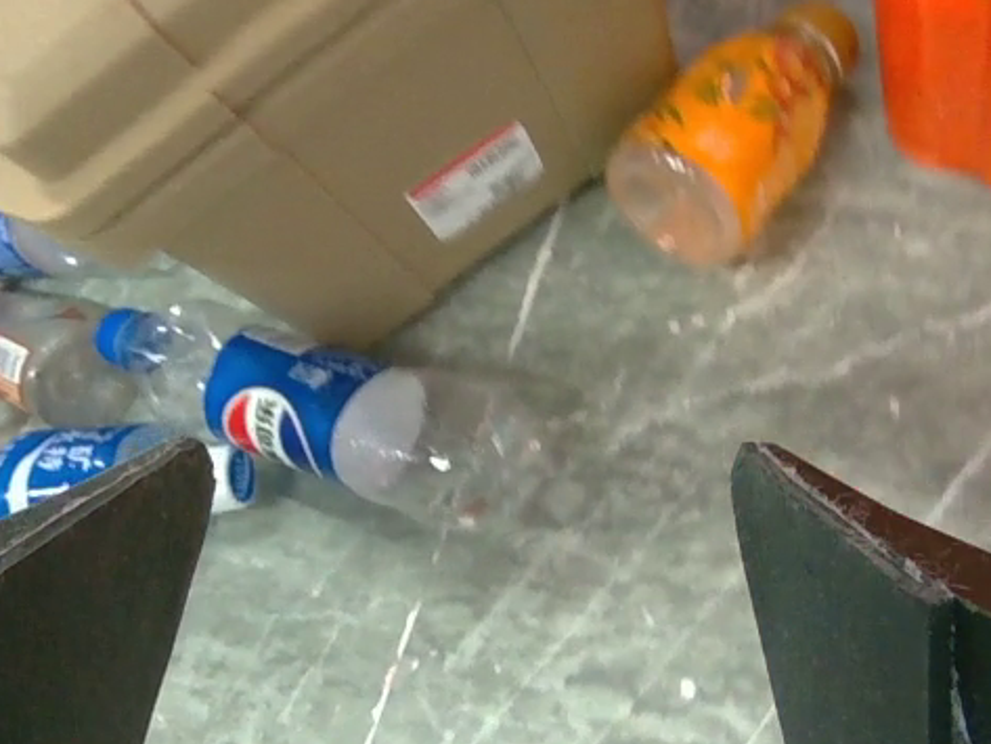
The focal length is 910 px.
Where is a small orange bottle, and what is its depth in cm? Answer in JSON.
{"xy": [709, 162], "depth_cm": 32.8}
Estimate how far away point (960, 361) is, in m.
0.342
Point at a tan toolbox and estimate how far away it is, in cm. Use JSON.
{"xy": [296, 57], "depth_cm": 26.9}
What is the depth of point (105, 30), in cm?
25.1
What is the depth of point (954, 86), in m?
0.316
